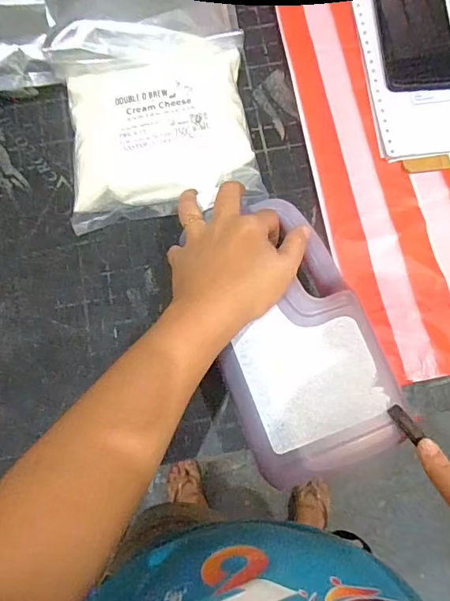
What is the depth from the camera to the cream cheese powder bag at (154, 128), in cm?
46.1
